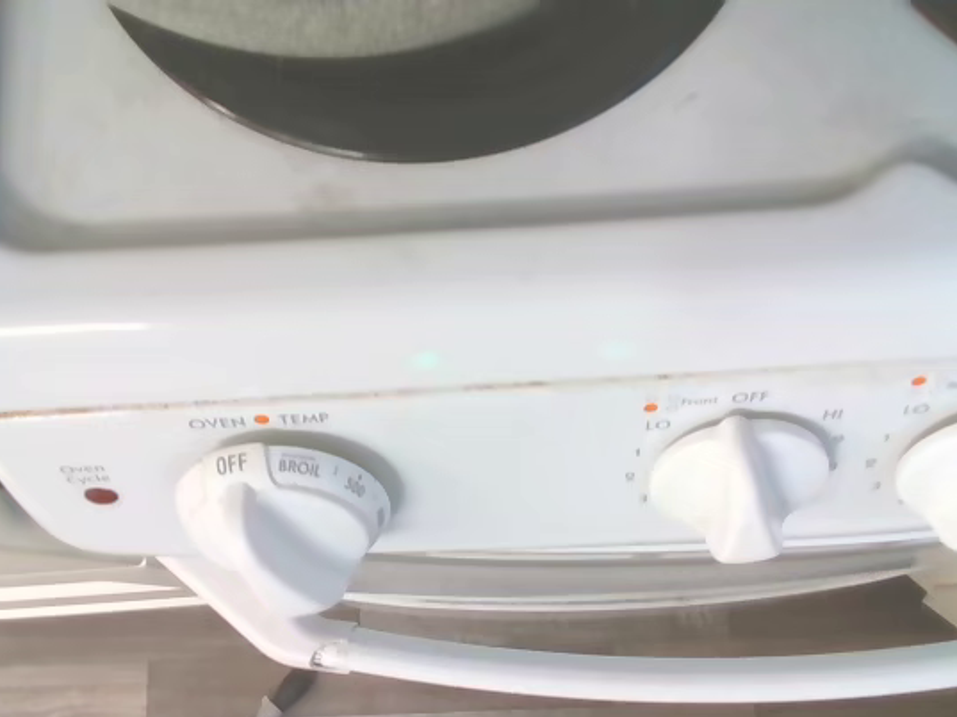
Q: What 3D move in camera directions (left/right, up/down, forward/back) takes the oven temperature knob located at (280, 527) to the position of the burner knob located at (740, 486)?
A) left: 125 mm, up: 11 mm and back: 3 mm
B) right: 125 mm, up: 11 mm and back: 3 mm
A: B) right: 125 mm, up: 11 mm and back: 3 mm
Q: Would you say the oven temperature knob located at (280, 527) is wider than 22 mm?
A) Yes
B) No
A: A) Yes
